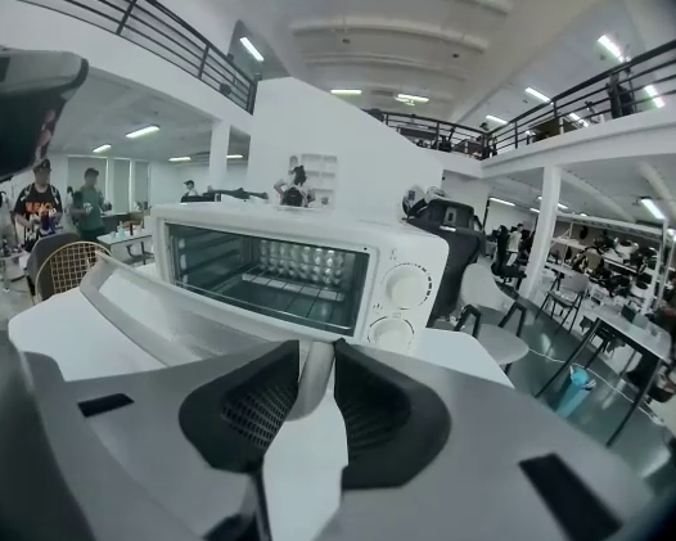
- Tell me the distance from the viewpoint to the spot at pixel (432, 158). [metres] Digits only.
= 3.21
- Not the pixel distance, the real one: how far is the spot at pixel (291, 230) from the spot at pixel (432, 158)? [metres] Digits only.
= 4.10
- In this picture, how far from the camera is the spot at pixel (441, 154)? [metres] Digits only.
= 3.91
